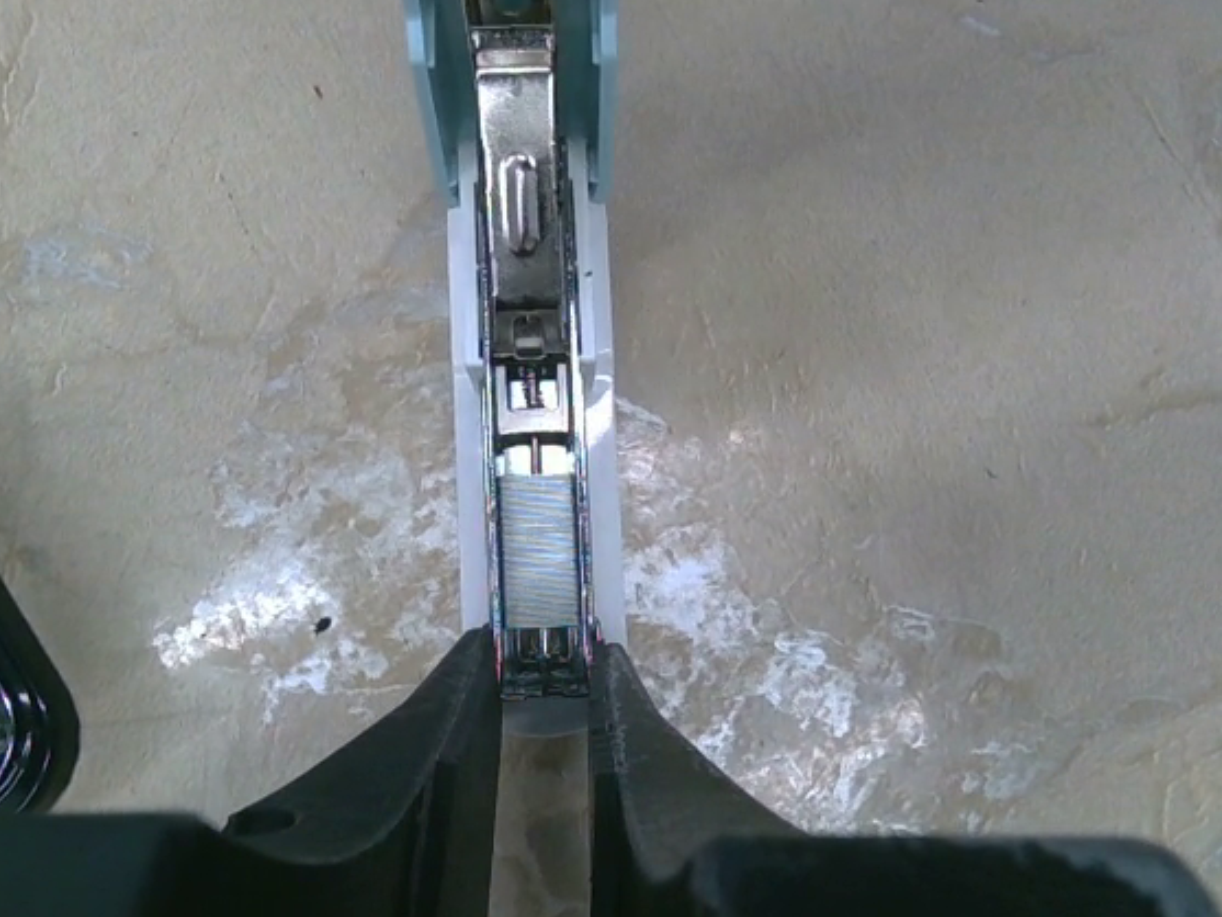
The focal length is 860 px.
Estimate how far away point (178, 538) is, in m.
0.160
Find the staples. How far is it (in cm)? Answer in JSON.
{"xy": [536, 562], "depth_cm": 14.0}
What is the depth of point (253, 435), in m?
0.163
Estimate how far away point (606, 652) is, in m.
0.133
